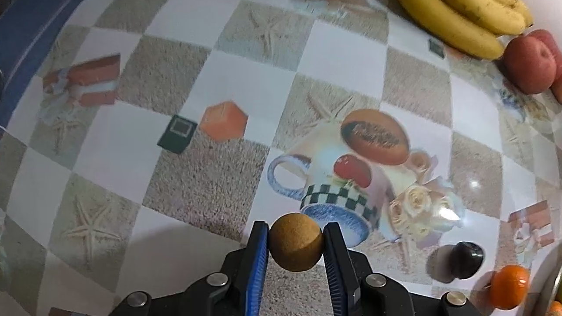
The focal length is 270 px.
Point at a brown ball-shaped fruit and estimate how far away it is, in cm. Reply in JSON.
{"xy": [296, 242], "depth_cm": 10.3}
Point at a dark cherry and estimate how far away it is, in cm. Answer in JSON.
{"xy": [466, 258], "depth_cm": 14.3}
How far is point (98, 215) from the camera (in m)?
0.139
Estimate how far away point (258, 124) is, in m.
0.174
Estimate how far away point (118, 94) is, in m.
0.166
